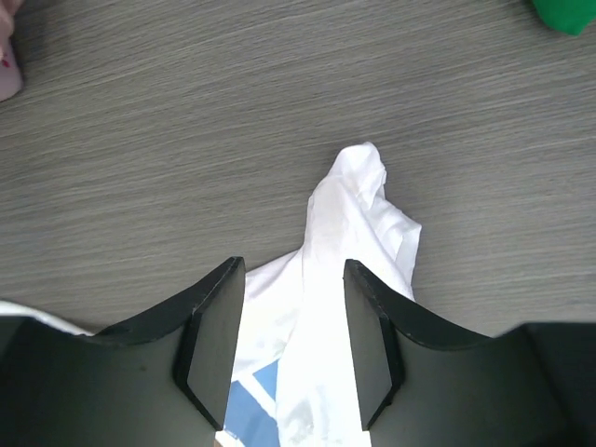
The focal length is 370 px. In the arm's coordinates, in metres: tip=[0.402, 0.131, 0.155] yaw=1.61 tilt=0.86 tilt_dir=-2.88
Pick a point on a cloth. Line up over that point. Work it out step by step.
Cloth: pixel (292, 325)
Spot straight below the gripper: (330, 244)
Gap right in the picture ~ -0.033 m
Gap up in the picture ~ -0.065 m
Picture right, in the arm's axes = (cos(yaw), sin(yaw)) = (cos(1.61), sin(1.61)) = (-0.039, 0.999)
Picture up, in the arm's axes = (-sin(yaw), cos(yaw)) = (-0.999, -0.039)
Move = gap right * picture right + gap up * picture up = -0.033 * (-0.039, 0.999) + (-0.065) * (-0.999, -0.039) = (0.066, -0.030) m
Goal = tip + move = (0.402, 0.131) + (0.066, -0.030) = (0.468, 0.101) m
Distance to move = sqrt(0.066**2 + (-0.030)**2) = 0.072 m
Lined up before moving (within 0.02 m)? 0.072 >= 0.02, so no
